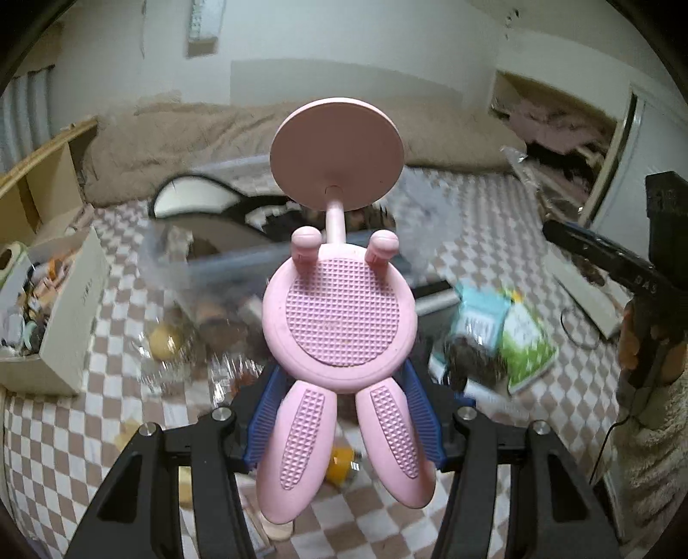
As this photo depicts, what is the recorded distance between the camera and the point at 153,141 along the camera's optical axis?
1.950 ft

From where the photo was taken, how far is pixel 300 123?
0.432 feet

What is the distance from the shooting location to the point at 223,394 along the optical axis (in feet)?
1.046

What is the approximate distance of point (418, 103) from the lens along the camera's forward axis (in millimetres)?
1116

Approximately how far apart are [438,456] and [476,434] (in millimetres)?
14

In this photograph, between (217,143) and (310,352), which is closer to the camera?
(310,352)

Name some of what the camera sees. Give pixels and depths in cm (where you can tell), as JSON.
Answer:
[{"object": "white cardboard box", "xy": [72, 318]}, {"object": "teal pack", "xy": [480, 318]}, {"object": "pink rabbit-shaped stand", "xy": [339, 310], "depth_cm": 11.5}, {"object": "checkered bedspread", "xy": [43, 430]}, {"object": "clear plastic container", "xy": [224, 267]}, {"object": "green snack pack", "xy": [526, 344]}]

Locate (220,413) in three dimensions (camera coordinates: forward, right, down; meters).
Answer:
(0.077, -0.043, 0.043)

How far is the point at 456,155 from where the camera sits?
0.898m

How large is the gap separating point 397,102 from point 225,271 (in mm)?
1311

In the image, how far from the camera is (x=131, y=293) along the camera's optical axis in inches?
15.77

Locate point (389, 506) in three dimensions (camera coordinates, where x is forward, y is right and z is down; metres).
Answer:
(0.241, 0.054, 0.269)

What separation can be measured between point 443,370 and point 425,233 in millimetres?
202

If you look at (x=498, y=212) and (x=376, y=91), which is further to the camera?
(x=376, y=91)

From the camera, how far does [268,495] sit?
72 mm

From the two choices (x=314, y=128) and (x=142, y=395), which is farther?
(x=142, y=395)

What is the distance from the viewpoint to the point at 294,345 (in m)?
0.105

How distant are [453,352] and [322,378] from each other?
30.1 cm
